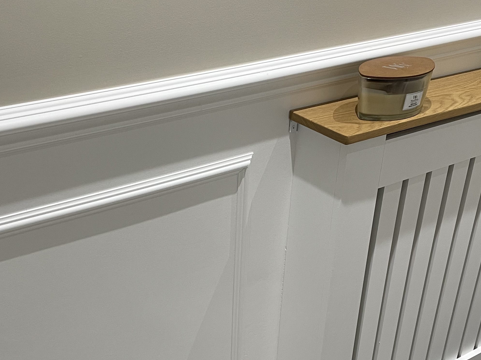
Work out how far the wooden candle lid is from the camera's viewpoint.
181 cm.
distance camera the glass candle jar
177 cm.
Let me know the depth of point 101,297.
180 cm.
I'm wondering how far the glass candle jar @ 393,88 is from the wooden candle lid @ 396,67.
6 cm.
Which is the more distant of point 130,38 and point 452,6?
Point 452,6.
